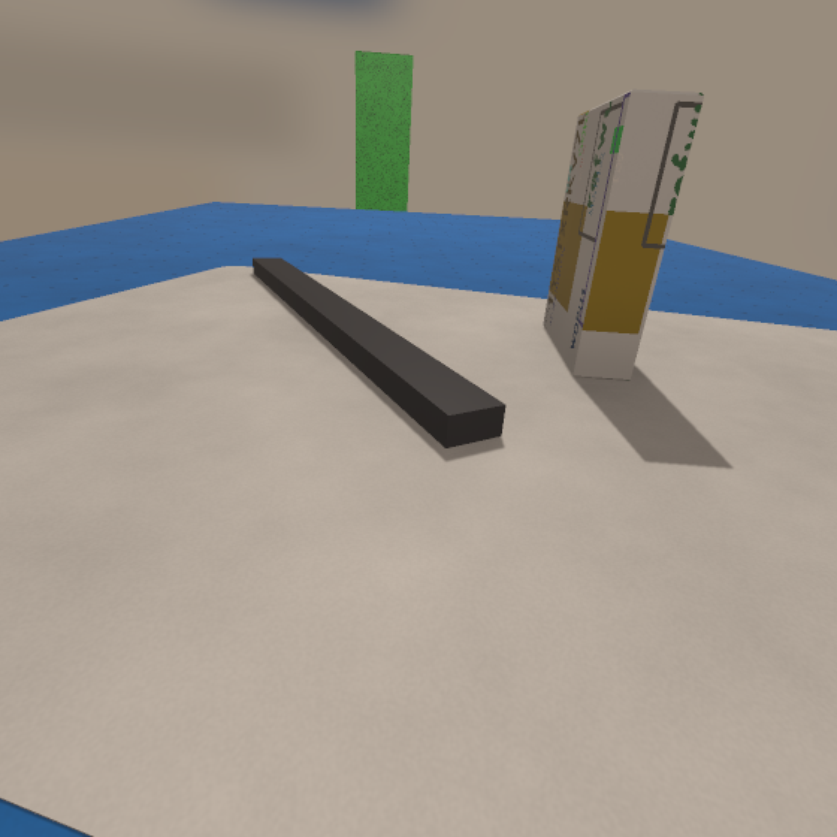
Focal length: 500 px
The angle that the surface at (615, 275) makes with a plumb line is 0°.
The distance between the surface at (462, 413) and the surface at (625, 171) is 10.0 centimetres.
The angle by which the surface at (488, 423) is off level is 90°.
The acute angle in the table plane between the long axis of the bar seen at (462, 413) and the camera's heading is 29°.
